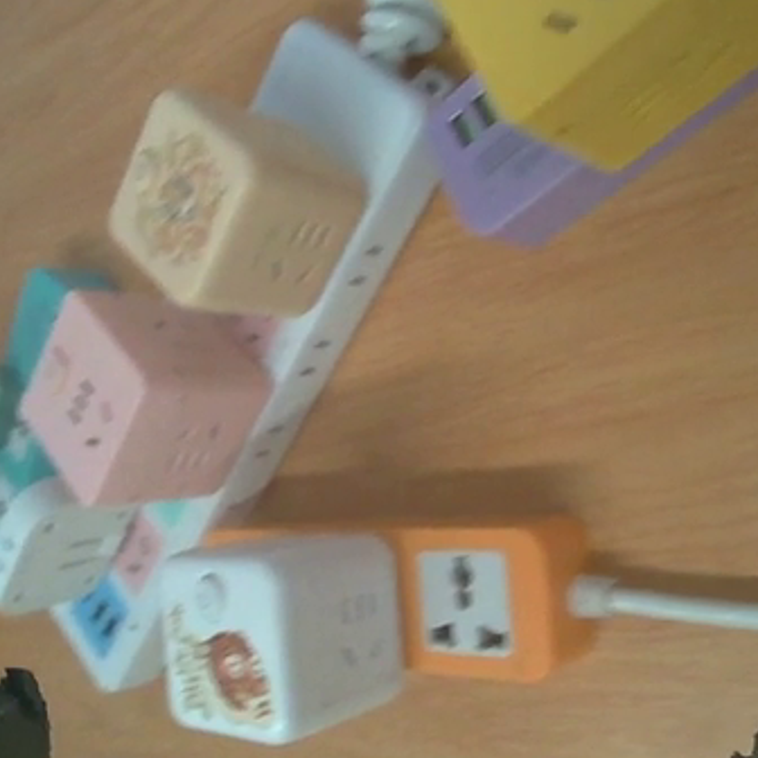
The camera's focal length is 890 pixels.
- Is the 7 inches finger gap too small to fit the white plug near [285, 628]?
(A) No
(B) Yes
- (A)
- If the pink cube near [143, 398] were slid to the white plug, which way would it move in the image, down or up?
(A) up
(B) down
- (B)
- Measured against the pink cube near [143, 398], does the white plug sit left or right in the frame?
(A) right
(B) left
- (A)
